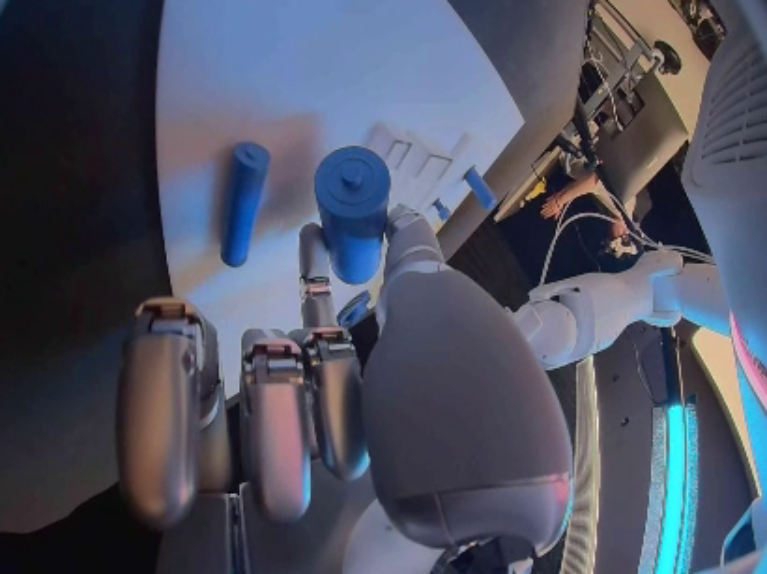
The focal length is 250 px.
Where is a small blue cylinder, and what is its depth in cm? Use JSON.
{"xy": [251, 159], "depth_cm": 8.0}
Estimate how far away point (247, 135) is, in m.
0.082
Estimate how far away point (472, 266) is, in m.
1.939
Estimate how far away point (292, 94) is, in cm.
8.1
